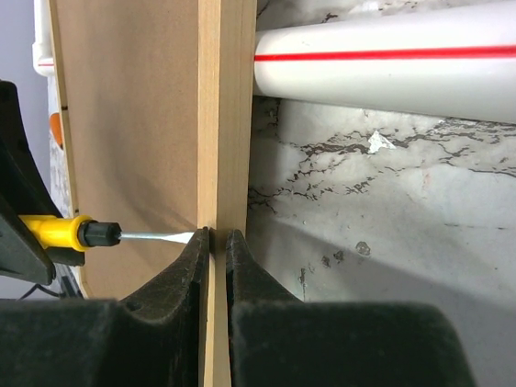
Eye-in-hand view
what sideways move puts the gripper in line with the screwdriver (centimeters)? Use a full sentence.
The lateral shift required before the jaws line up with the screwdriver is 7.3 cm to the left.
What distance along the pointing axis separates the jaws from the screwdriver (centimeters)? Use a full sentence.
The approach-axis offset between the TCP and the screwdriver is 2.1 cm.
